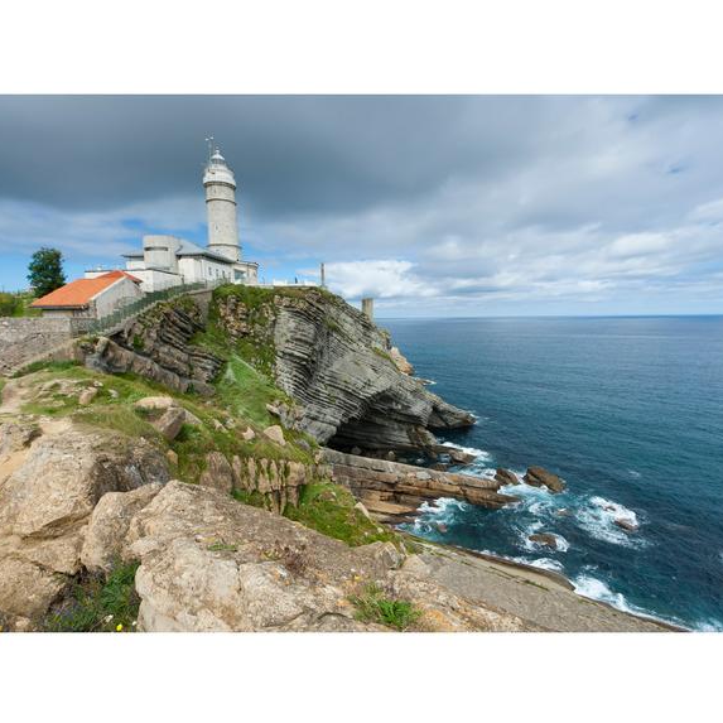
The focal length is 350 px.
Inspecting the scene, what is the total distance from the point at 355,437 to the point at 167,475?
37.1 meters

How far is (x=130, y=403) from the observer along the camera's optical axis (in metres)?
14.5

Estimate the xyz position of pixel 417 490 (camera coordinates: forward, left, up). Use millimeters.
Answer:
(33626, -5390, -12415)

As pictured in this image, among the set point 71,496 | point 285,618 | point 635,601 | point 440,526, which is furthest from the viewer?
point 440,526

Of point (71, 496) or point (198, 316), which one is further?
point (198, 316)

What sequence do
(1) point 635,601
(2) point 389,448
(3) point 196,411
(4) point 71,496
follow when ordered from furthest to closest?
(2) point 389,448, (1) point 635,601, (3) point 196,411, (4) point 71,496

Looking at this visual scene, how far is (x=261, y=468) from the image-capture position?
16.4m

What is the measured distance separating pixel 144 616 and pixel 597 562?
30.0 metres

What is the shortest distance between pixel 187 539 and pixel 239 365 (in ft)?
84.4

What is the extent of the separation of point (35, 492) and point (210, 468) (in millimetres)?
6211

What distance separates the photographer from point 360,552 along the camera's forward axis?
833 centimetres

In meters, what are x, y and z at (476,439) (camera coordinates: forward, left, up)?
(46.56, -15.45, -10.54)

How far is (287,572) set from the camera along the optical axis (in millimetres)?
6134

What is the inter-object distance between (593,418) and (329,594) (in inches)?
2255

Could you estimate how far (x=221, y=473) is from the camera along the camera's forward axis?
14.3 metres

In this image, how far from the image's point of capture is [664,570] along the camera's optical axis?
78.5 feet

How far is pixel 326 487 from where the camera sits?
1915 cm

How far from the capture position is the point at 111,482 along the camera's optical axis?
28.5ft

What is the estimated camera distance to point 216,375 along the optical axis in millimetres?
28972

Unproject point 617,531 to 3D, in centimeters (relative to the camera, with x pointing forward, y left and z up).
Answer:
(2771, -2086, -1388)

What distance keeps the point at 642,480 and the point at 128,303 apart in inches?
1956

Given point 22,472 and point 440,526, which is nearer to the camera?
point 22,472

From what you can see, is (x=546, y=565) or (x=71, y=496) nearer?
(x=71, y=496)
